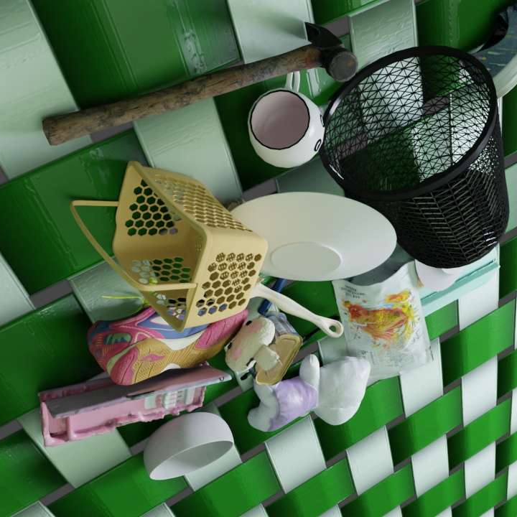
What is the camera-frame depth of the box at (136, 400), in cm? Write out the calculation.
Edges: (41, 420), (230, 378)
Real size parallel to the image plane ~ 26.3 cm
Apparent size = sqrt((230 - 41)**2 + (420 - 378)**2) = 194 px
Focal length ~ 660 px
Distance from the camera = focal length * real size / apparent size = 660 * 26.3 / 194 = 89.5 cm
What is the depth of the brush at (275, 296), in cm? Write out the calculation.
Edges: (234, 260), (333, 337)
Real size parallel to the image plane ~ 17.9 cm
Apparent size = sqrt((333 - 234)**2 + (337 - 260)**2) = 125 px
Distance from the camera = focal length * real size / apparent size = 660 * 17.9 / 125 = 94.5 cm
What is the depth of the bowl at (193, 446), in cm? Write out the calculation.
Edges: (143, 462), (229, 428)
Real size parallel to the image plane ~ 14.0 cm
Apparent size = sqrt((229 - 143)**2 + (462 - 428)**2) = 92 px
Distance from the camera = focal length * real size / apparent size = 660 * 14.0 / 92 = 100.4 cm
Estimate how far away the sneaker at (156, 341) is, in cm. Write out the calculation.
Edges: (94, 357), (248, 313)
Real size parallel to the image plane ~ 21.3 cm
Apparent size = sqrt((248 - 94)**2 + (357 - 313)**2) = 160 px
Distance from the camera = focal length * real size / apparent size = 660 * 21.3 / 160 = 87.9 cm
